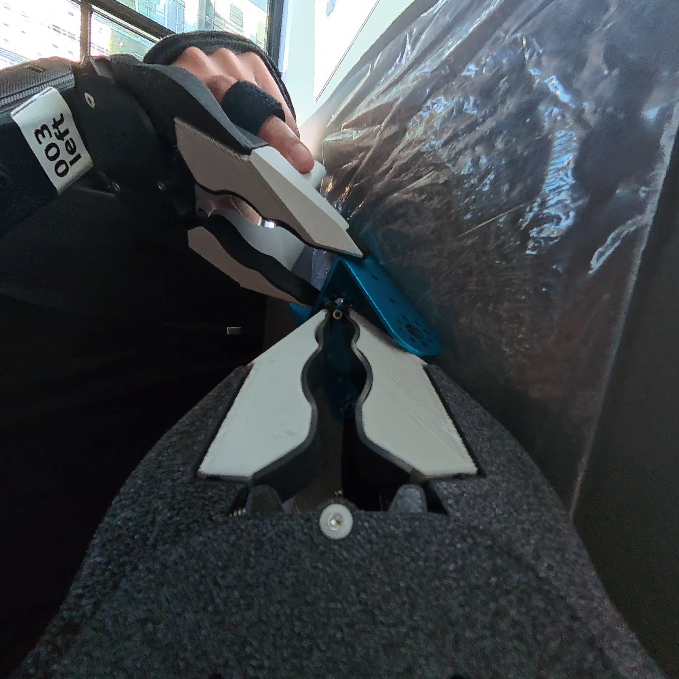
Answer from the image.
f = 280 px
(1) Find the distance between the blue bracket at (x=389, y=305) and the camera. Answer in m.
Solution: 0.117 metres or so.
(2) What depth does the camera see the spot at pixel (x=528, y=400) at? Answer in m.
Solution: I'd say 0.088 metres.
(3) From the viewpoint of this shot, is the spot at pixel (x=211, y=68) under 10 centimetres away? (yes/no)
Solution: no
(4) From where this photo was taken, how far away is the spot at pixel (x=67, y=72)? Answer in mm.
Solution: The spot at pixel (x=67, y=72) sits about 139 millimetres away.
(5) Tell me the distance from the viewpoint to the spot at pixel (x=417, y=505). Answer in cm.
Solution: Depth: 5.7 centimetres.
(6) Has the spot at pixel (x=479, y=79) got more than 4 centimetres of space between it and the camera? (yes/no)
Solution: yes
